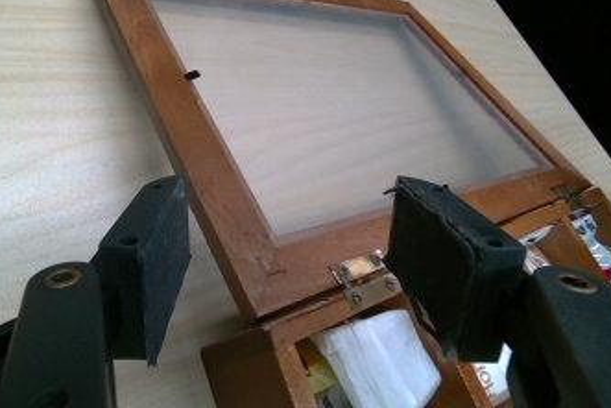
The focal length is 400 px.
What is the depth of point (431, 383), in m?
0.127
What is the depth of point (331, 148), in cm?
22.8
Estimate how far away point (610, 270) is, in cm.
21.4
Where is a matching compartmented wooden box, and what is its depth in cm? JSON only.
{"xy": [320, 98], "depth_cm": 24.4}
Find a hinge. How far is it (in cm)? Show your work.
Location: (360, 274)
Endpoints: (355, 256), (377, 301)
Span in the image = sqrt((377 - 355)^2 + (301 - 256)^2) = 50 px
Physical span ≈ 1.6 cm
Depth = focal length * physical span / span in the image = 400 * 1.6 / 50 = 12.8 cm
